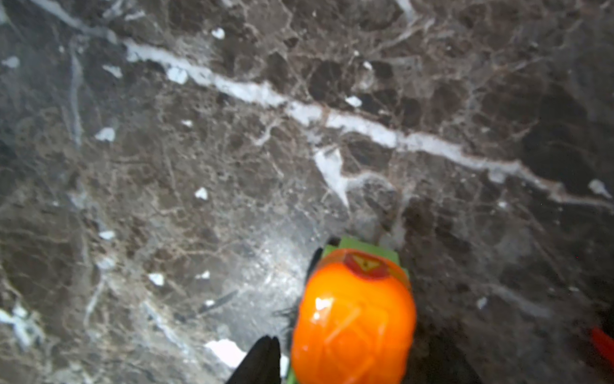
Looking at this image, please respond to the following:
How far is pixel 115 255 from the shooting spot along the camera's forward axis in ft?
0.431

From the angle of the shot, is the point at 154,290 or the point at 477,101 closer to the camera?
the point at 477,101

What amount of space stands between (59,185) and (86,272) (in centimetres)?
3.4

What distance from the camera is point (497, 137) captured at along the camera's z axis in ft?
0.292

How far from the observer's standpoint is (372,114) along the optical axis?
0.100m

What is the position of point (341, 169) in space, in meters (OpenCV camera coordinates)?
(0.012, -0.007, 0.104)

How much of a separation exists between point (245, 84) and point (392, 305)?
0.276 feet

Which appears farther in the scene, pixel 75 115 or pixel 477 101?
pixel 75 115

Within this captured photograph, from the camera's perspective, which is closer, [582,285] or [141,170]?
[582,285]

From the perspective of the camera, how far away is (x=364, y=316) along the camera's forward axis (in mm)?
65

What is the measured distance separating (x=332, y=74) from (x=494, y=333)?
91 mm

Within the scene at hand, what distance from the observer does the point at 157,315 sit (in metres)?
0.127

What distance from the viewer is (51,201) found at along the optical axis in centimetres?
14.0

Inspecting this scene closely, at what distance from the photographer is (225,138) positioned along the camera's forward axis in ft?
0.382

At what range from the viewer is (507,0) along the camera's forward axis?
0.086 metres

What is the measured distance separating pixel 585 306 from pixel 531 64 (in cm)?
6.8

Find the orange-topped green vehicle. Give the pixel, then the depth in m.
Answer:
(354, 337), 0.066 m

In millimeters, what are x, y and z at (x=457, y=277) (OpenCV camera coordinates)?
(47, 25, 94)
